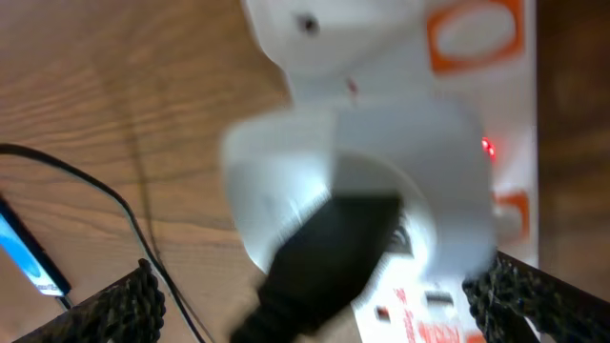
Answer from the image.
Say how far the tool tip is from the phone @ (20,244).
36.8 centimetres.

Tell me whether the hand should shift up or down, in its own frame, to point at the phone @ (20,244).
Down.

